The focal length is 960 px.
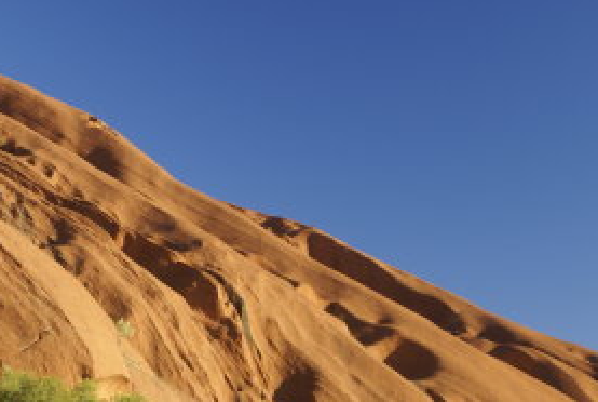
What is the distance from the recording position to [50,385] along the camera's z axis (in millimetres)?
19804

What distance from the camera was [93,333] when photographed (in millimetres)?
56006

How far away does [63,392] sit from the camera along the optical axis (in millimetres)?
19839

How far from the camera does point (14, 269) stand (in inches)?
2195

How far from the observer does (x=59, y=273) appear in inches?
2355

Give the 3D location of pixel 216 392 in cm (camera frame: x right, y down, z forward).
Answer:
(-628, 1470, 7245)

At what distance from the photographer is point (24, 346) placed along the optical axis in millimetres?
51660

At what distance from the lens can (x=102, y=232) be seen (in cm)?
7711

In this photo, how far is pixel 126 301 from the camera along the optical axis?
225 feet

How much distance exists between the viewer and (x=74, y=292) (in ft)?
193
